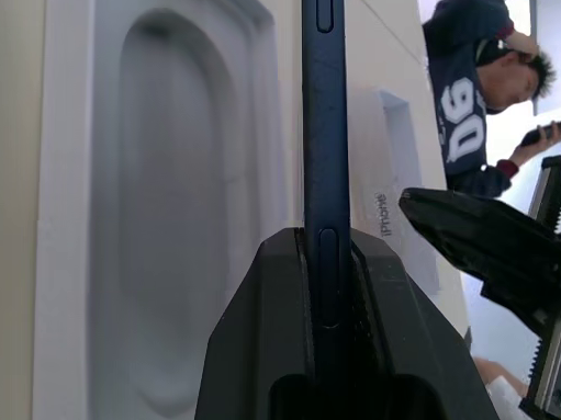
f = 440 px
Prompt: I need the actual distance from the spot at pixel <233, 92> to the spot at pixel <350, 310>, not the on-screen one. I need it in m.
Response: 0.145 m

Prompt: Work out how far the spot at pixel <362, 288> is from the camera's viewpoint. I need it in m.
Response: 0.071 m

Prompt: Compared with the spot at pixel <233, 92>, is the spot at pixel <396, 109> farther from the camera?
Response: Yep

